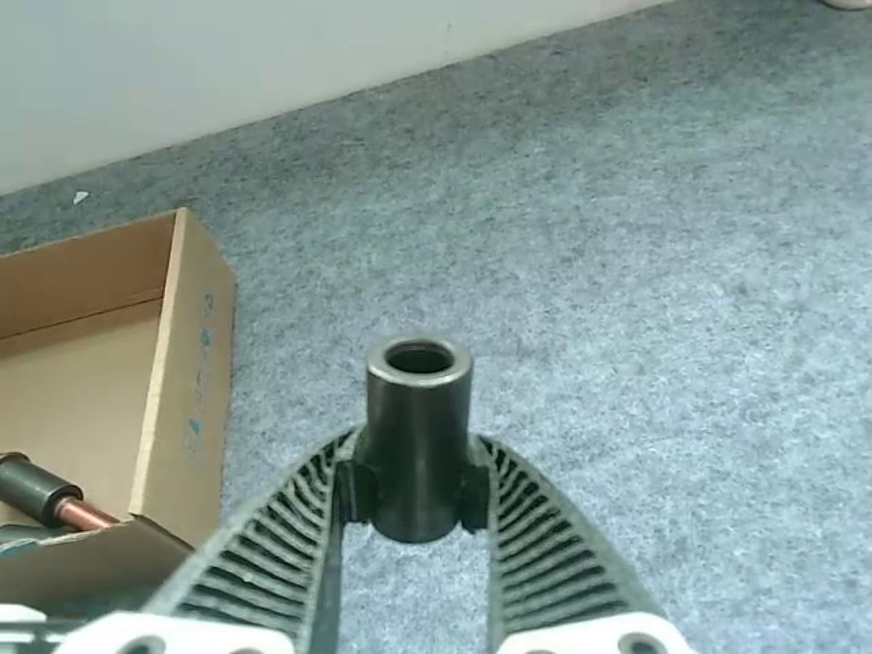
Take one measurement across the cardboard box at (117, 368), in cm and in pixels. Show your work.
Real size ≈ 15.8 cm
Endpoints: (117, 228), (117, 587)
Size in the image = 587 − 228 = 359 px
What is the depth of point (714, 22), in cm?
39.8
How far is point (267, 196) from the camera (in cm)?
36.7
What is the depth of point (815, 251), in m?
0.270
